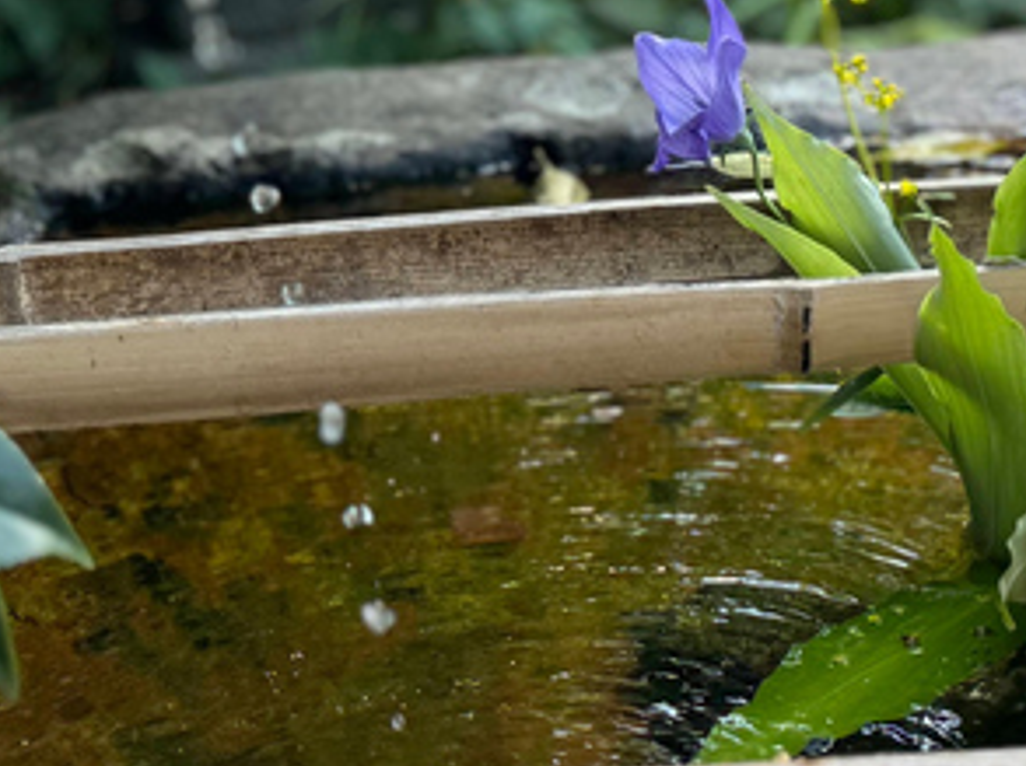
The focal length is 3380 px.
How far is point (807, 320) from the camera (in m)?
0.940
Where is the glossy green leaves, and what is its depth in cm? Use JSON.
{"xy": [870, 669], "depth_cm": 95.1}
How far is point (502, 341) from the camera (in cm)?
93.8
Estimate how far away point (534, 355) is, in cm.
94.0
